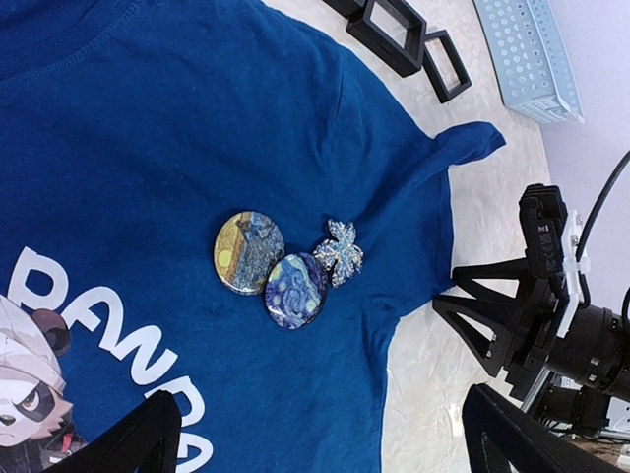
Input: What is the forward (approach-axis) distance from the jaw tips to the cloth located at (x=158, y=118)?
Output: ~10.2 cm
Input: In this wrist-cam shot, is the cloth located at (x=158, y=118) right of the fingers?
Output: Nope
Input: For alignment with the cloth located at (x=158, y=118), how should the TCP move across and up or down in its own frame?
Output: 7.8 cm to the left, 7.4 cm up
